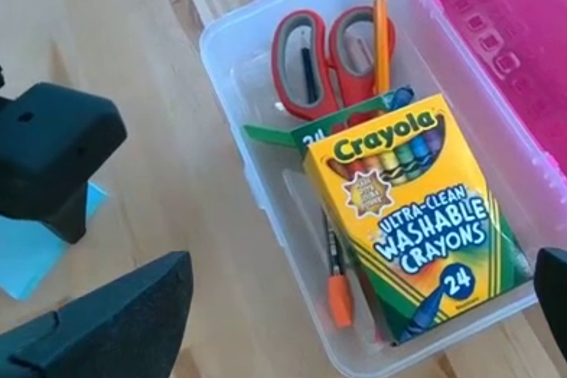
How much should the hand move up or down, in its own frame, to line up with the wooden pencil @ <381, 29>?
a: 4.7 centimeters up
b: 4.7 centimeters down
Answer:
a: 4.7 centimeters up
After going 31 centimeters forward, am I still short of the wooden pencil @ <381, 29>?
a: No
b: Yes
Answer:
a: No
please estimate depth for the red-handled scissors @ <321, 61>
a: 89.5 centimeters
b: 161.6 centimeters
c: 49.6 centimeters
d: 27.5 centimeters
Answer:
d: 27.5 centimeters
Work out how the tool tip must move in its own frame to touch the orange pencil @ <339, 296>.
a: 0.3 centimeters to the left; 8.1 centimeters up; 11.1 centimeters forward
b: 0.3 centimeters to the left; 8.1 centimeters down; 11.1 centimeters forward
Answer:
b: 0.3 centimeters to the left; 8.1 centimeters down; 11.1 centimeters forward
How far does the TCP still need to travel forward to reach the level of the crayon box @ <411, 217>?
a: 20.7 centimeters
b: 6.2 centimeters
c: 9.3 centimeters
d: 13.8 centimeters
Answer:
c: 9.3 centimeters
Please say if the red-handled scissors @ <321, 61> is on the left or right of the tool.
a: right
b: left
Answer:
b: left
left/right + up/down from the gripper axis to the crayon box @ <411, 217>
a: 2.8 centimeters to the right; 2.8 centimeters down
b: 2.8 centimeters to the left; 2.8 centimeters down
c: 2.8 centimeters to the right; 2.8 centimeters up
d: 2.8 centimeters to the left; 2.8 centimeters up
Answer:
a: 2.8 centimeters to the right; 2.8 centimeters down
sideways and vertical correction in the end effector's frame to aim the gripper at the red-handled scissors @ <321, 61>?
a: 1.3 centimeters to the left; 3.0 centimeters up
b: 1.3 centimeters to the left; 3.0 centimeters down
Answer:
a: 1.3 centimeters to the left; 3.0 centimeters up
